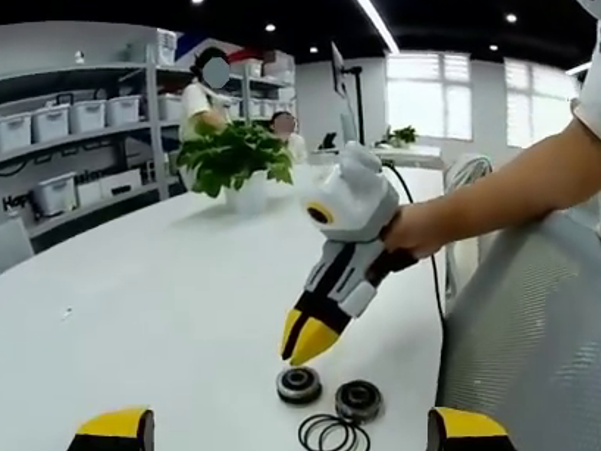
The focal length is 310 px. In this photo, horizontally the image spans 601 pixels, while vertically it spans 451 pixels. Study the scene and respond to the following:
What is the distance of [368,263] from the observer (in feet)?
0.86

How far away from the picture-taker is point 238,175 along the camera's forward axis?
0.92 meters

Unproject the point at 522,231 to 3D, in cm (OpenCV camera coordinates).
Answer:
(26.5, -0.3, 30.4)

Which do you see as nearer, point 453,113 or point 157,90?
point 157,90

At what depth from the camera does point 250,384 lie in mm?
291

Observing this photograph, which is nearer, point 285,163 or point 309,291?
point 309,291

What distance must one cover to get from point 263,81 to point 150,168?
2.08 metres

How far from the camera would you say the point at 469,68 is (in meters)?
4.71

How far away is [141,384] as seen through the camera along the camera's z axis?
28.5 cm

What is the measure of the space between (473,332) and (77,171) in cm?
297.0

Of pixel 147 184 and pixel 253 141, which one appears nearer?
pixel 253 141

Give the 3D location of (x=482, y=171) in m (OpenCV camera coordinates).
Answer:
(0.693, -0.232, 1.038)

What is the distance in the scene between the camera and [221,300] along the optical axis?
460 millimetres

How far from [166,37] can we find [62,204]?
5.900 feet

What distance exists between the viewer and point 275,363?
1.050 feet

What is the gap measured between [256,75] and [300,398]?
416.8 centimetres

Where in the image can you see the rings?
[335, 437]

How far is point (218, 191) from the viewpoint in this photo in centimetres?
94.8
